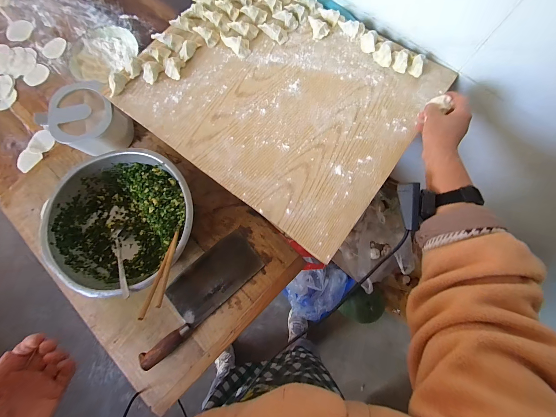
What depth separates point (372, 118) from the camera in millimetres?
467

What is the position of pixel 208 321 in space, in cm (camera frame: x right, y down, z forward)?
(-14.0, 22.8, 48.2)

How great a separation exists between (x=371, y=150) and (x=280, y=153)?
0.169 meters

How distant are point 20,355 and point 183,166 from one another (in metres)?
0.393

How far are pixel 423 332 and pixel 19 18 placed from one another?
1284 millimetres

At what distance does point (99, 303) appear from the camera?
502mm

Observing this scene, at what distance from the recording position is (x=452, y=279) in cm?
26.7

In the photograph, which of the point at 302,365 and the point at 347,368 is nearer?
the point at 302,365

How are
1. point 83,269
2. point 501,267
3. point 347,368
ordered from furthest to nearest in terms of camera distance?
1. point 347,368
2. point 83,269
3. point 501,267

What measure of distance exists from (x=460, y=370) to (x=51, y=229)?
2.116ft

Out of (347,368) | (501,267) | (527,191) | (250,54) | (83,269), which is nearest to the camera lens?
(501,267)

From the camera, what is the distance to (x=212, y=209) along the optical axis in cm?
52.5

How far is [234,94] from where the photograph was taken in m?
0.488

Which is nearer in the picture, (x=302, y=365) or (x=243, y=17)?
(x=243, y=17)

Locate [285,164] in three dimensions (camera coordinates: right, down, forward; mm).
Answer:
(14, -81, 443)

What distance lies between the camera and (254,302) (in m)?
0.488

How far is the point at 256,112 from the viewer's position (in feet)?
1.561

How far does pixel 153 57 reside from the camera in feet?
1.653

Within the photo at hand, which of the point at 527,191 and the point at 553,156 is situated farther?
the point at 527,191

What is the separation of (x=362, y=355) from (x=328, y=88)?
1160mm

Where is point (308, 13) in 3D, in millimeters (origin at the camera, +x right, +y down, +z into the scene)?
(70, -443, 540)

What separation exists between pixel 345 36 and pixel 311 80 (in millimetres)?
136

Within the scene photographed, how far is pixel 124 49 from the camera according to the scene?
2.043ft
